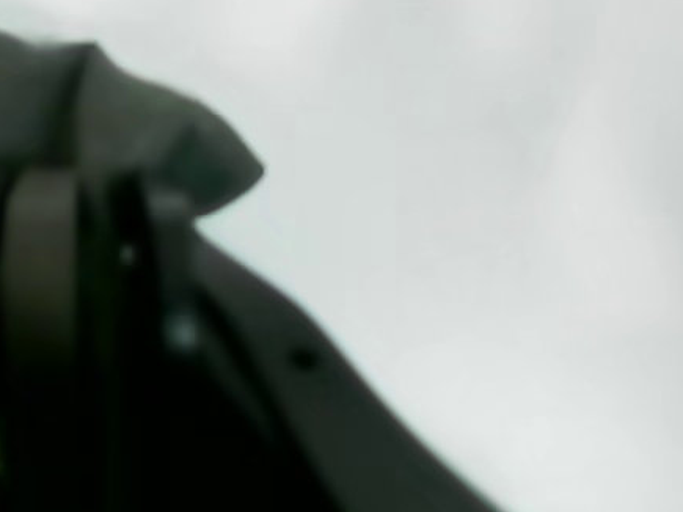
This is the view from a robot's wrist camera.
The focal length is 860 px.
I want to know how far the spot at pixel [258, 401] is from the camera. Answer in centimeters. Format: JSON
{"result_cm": 8}
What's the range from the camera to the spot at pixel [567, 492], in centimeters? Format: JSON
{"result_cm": 15}
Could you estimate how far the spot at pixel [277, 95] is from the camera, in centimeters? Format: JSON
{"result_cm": 14}
